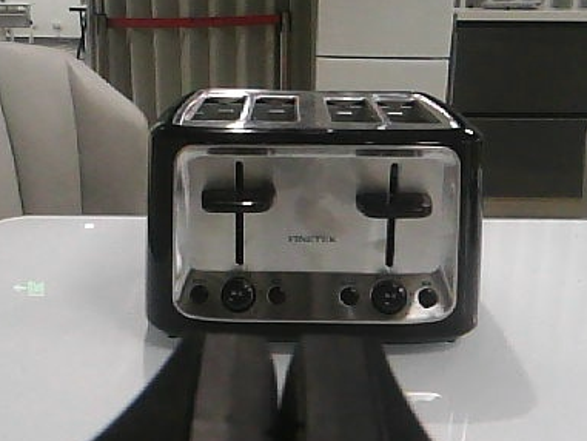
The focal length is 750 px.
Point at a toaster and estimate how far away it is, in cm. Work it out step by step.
Pixel: (313, 230)
Opposite edges: (149, 212), (481, 218)
Apparent size = sqrt((481 - 149)^2 + (218 - 212)^2) = 332 px
Real size: about 25.1 cm
Distance from the camera = focal length * real size / apparent size = 750 * 25.1 / 332 = 56.7 cm
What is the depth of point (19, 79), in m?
1.539
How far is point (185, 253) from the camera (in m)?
0.574
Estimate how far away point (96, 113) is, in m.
1.600
